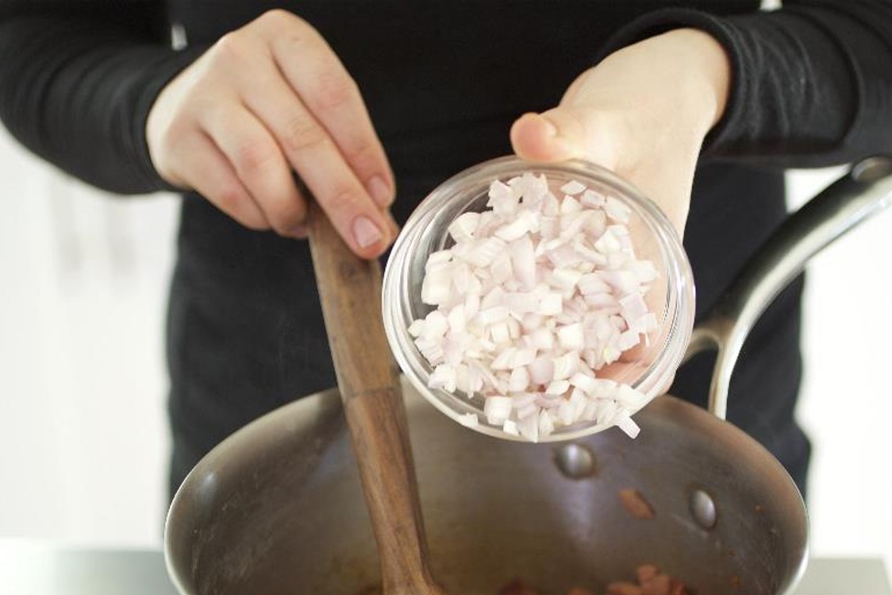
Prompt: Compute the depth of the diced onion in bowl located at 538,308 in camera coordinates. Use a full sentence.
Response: The distance between the lens and the diced onion in bowl located at 538,308 is 0.612 m.

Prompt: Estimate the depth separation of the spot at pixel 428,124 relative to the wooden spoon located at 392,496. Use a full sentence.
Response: From the camera, the spot at pixel 428,124 is more distant than the wooden spoon located at 392,496 by 0.150 m.

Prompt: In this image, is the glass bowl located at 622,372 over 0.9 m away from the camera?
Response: No

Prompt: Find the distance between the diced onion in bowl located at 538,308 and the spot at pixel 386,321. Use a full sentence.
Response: The Euclidean distance from the diced onion in bowl located at 538,308 to the spot at pixel 386,321 measures 0.059 m.

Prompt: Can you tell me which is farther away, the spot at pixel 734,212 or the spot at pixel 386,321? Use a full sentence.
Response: Given the spot at pixel 734,212 and the spot at pixel 386,321, the farther one from the lens is the spot at pixel 734,212.

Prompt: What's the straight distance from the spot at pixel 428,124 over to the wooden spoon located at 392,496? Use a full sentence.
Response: The distance from the spot at pixel 428,124 to the wooden spoon located at 392,496 is 0.218 m.

